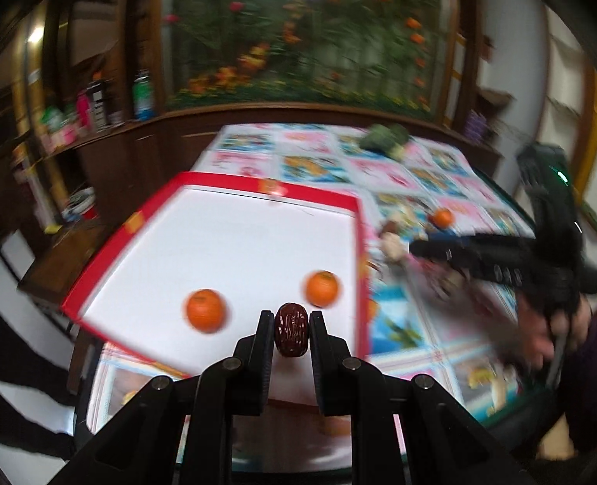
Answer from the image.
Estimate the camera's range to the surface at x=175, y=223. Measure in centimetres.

Approximately 26.8 centimetres.

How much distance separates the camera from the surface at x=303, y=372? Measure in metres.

0.155 metres, roughly.

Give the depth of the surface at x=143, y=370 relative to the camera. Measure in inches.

Approximately 5.2 inches.

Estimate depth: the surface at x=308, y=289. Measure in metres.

About 0.195 metres from the camera.

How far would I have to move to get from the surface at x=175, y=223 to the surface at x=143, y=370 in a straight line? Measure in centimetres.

Around 18.4 centimetres, point to point.

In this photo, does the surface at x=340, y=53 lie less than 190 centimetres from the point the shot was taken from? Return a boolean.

True

